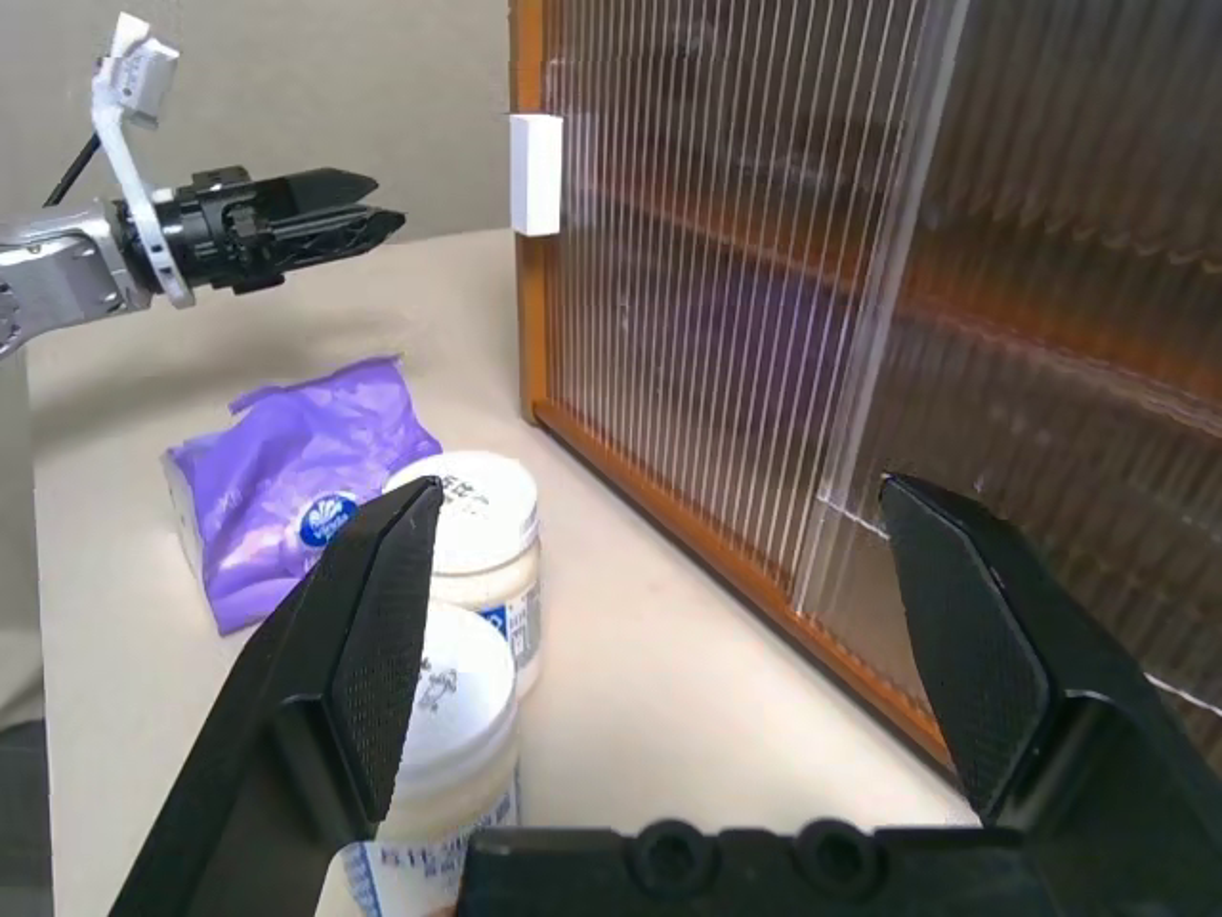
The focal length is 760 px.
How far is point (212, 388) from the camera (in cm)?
48.1
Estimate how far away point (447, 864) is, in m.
0.19
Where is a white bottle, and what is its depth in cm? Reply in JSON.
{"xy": [485, 554], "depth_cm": 24.7}
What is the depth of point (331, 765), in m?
0.07
